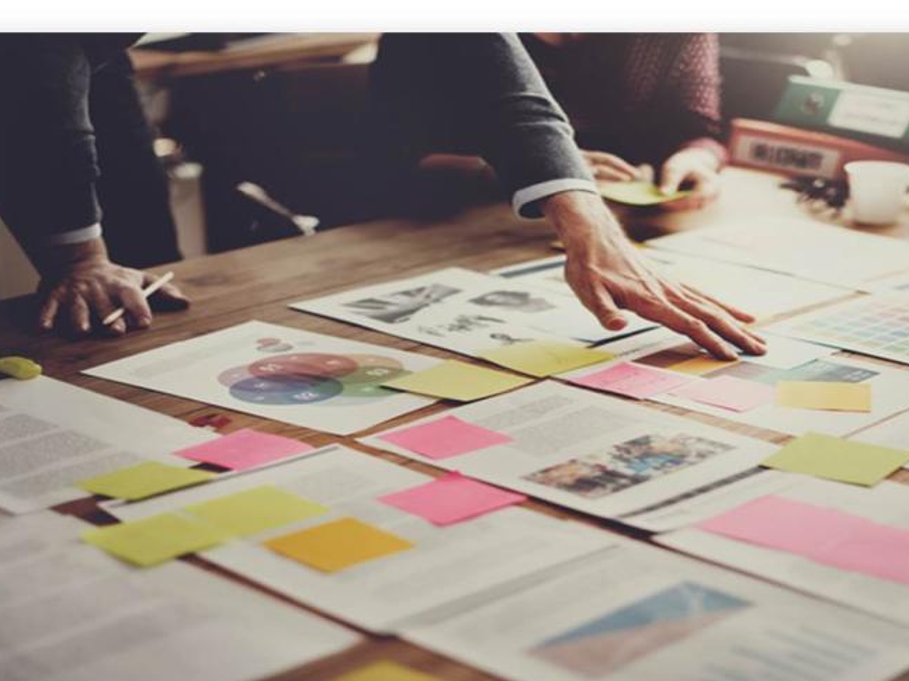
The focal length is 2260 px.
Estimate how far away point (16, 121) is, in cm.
187.3
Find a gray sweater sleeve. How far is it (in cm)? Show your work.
Position in the image: (475, 111)
Endpoints: (375, 62), (590, 174)
Apparent span = sqrt((590 - 375)^2 + (174 - 62)^2) = 242 px
True span: about 20.9 cm
Distance from the camera = focal length * true span / apparent span = 2260 * 20.9 / 242 = 195.2 cm
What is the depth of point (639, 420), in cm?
162.3
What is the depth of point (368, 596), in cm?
138.9
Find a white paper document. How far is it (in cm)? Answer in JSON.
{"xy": [682, 645], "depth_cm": 135.7}
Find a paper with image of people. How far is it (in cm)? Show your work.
Position in the image: (465, 311)
Endpoints: (295, 302), (649, 326)
Apparent span = sqrt((649 - 295)^2 + (326 - 302)^2) = 355 px
True span: about 29.2 cm
Distance from the camera = focal length * true span / apparent span = 2260 * 29.2 / 355 = 185.9 cm
